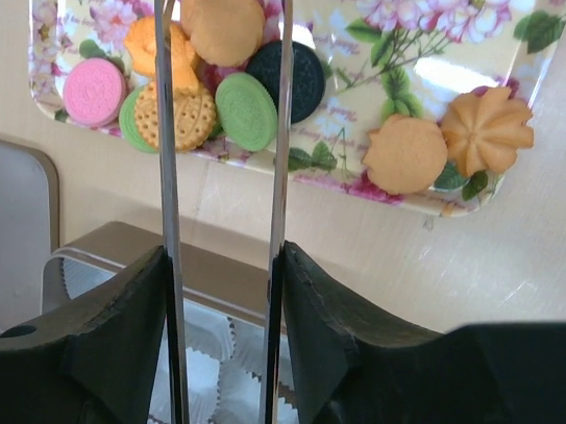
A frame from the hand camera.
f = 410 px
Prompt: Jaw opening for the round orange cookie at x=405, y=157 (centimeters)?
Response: Around 3.7 centimeters.

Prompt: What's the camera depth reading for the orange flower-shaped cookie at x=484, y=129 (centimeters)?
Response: Around 19.4 centimeters.

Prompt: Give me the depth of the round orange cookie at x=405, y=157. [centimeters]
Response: Around 21.2 centimeters.

